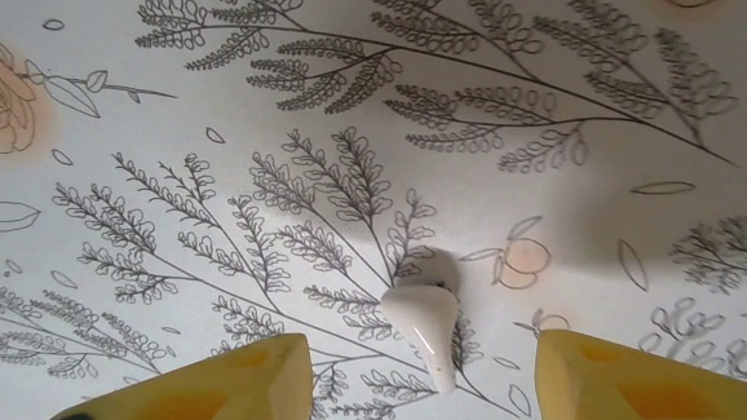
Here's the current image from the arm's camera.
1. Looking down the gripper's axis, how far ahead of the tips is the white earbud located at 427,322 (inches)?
0.6 inches
